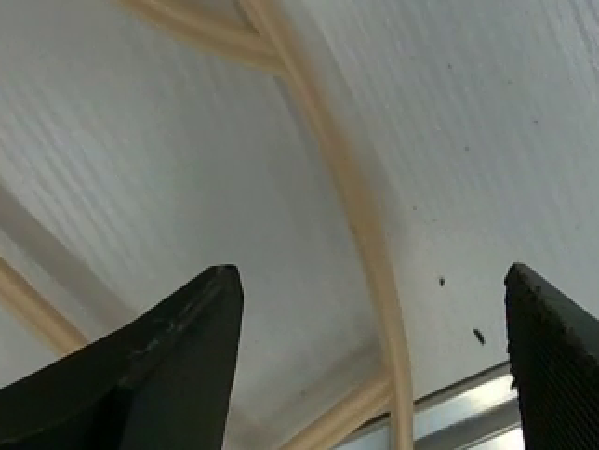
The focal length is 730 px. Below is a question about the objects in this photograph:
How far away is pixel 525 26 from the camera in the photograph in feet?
0.59

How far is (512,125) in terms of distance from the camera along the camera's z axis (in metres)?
0.19

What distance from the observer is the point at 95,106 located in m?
0.20

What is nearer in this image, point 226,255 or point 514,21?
point 514,21

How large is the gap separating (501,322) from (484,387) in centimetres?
2.2

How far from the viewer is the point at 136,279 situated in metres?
0.21

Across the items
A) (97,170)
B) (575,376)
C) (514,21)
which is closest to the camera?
(575,376)

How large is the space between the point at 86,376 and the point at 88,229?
0.394ft

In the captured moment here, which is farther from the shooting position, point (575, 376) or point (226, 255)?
point (226, 255)

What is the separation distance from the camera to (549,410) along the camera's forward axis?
0.11 meters

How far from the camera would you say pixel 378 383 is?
21.4 cm

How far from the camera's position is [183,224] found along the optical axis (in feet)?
0.67

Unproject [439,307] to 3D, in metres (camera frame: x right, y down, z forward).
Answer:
(0.041, 0.024, 0.209)

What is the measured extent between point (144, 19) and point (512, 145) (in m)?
0.10

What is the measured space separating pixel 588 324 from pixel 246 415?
0.14 meters

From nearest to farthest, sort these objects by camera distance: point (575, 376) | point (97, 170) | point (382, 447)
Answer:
point (575, 376), point (97, 170), point (382, 447)

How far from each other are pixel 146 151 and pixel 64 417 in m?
0.13

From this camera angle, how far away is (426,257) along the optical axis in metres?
0.20

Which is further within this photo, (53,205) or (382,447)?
(382,447)

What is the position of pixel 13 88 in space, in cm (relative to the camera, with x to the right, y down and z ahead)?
(-7.4, -3.6, 19.5)

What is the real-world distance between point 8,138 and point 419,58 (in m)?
0.11

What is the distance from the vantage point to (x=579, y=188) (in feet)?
0.64

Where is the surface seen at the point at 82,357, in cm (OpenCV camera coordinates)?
(-2.9, 1.8, 10.1)
